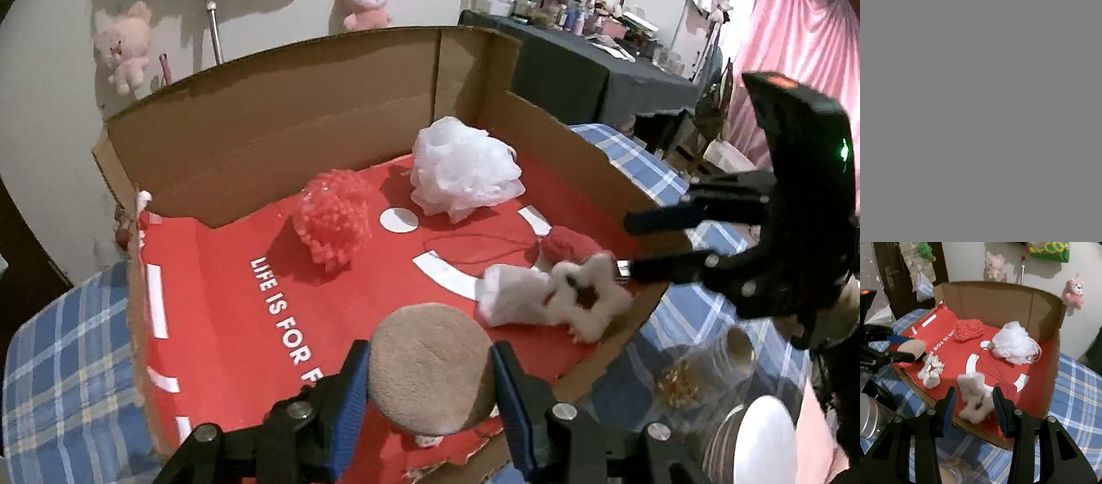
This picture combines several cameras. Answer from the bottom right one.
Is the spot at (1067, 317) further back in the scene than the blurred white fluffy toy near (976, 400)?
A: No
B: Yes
B
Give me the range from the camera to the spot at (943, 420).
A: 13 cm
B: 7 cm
B
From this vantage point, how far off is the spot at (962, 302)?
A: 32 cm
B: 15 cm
A
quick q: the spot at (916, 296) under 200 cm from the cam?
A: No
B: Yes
B
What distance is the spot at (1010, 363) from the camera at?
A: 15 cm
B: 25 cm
B
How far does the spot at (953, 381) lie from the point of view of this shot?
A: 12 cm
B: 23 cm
B
